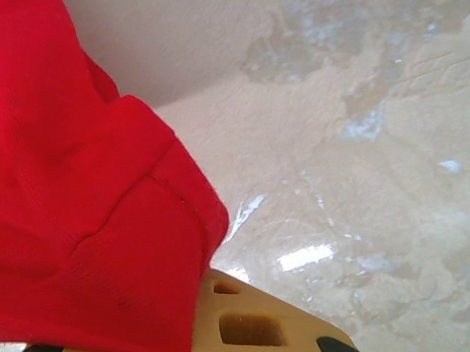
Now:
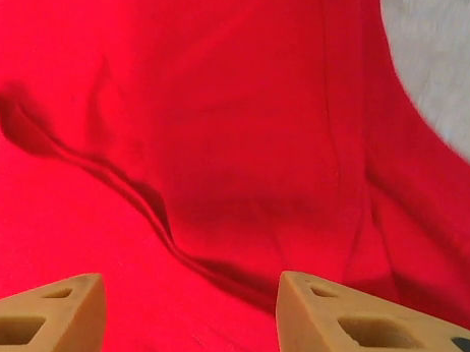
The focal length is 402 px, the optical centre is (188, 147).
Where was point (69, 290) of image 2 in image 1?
on the gripper
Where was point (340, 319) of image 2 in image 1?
on the gripper
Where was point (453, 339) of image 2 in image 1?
on the gripper
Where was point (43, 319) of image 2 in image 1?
on the gripper
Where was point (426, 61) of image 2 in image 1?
out of view
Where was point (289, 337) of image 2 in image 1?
on the gripper
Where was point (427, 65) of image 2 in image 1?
out of view
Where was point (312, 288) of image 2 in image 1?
on the gripper
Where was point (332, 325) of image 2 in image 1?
on the gripper
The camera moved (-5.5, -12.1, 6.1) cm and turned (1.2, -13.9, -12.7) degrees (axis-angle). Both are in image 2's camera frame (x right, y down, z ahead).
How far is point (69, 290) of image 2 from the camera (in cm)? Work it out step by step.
Same point in image 1: it moves with the camera, so can't triangulate
Depth by eye ≈ 8.2 cm
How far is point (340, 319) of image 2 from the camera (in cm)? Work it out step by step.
Same point in image 1: it moves with the camera, so can't triangulate
Depth by eye ≈ 7.0 cm
